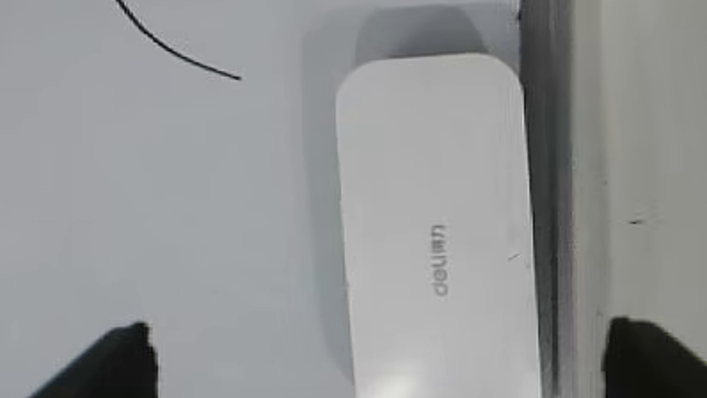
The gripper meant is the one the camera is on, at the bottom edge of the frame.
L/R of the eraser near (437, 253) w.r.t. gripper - Right
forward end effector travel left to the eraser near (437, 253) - 13.8 centimetres
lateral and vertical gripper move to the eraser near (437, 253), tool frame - Right: 2.2 centimetres, down: 5.4 centimetres
